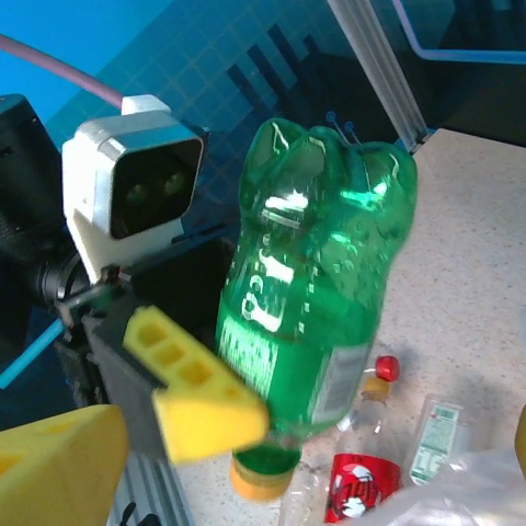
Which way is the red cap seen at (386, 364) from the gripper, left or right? Right.
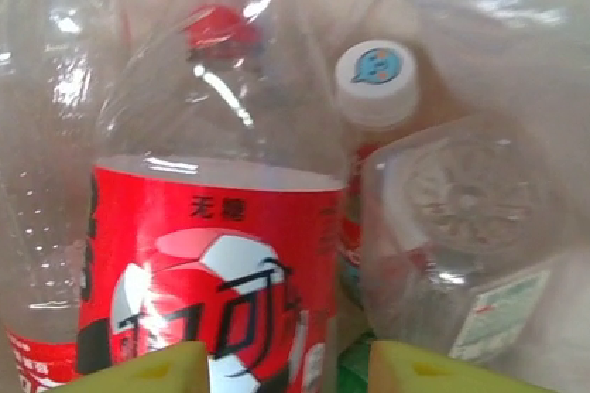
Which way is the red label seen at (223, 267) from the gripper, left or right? Left.
